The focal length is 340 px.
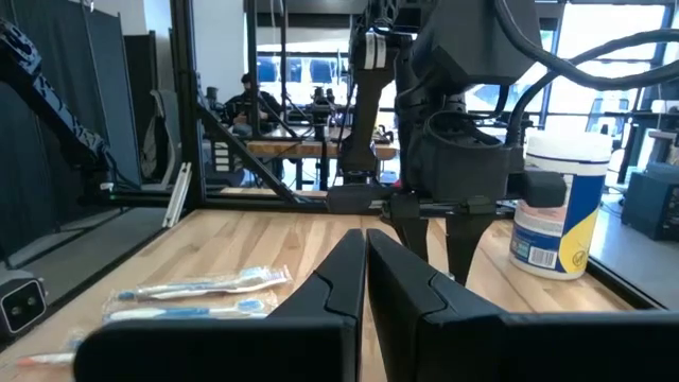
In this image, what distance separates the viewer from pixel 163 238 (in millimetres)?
612

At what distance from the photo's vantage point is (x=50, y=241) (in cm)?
247.1

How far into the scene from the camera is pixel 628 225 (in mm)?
2806

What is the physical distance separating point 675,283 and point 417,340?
9.075ft

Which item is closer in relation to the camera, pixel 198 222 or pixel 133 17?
pixel 198 222

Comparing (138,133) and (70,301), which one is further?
(138,133)

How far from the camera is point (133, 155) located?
11.567 feet

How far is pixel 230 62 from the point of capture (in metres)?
3.705

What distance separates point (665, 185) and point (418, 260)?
3383 millimetres

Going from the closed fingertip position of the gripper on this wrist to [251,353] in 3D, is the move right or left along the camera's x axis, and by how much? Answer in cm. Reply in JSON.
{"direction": "left", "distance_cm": 1.9}

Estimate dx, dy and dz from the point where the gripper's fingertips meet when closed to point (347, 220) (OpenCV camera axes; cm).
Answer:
(1.0, 4.8, 60.8)

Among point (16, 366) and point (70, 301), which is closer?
point (16, 366)

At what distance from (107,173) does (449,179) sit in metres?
0.803

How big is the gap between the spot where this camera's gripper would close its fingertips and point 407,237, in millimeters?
191

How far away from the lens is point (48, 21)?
8.576 ft

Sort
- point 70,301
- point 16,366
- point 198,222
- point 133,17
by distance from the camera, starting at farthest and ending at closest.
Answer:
point 133,17, point 198,222, point 70,301, point 16,366

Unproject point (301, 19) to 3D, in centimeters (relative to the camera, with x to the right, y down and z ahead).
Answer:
(-41.8, -197.2, 402.9)

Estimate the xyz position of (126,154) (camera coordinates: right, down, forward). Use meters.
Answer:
(-2.114, -0.336, 3.437)

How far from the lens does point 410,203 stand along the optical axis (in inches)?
11.11

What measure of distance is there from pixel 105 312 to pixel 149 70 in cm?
375.8

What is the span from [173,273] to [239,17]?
3.741 metres

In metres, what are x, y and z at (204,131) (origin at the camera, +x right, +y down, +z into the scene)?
(-0.299, -0.128, 0.773)

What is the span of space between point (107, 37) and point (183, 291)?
3693 mm

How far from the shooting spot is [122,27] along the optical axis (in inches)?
133.26

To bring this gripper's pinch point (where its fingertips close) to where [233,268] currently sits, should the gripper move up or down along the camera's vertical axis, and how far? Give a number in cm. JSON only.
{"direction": "down", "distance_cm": 10.2}

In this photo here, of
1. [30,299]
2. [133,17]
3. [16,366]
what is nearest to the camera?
[16,366]

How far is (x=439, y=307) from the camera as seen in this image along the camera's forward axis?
0.061 m
